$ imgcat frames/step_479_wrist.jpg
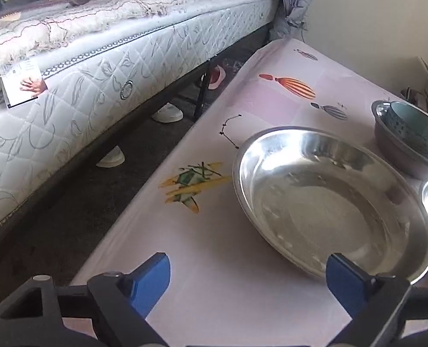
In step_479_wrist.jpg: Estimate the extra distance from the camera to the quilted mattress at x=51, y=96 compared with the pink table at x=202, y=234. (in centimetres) 19.4cm
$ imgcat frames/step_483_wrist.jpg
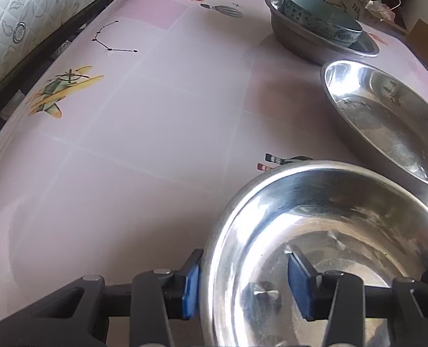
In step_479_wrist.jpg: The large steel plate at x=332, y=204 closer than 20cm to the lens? nope
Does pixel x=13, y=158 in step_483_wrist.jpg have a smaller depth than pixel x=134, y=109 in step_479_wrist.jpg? yep
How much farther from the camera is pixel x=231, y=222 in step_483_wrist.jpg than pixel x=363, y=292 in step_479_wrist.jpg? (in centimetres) 4.9cm
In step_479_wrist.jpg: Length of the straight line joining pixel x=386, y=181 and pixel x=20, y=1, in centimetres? 73.0cm
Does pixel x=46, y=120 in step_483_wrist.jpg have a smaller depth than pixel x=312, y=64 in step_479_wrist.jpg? yep
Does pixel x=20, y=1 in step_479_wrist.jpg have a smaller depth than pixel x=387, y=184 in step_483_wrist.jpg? nope
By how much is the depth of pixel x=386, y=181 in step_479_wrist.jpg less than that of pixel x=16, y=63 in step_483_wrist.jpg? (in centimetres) 23.7cm
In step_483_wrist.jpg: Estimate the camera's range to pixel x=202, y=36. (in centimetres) 34.3cm
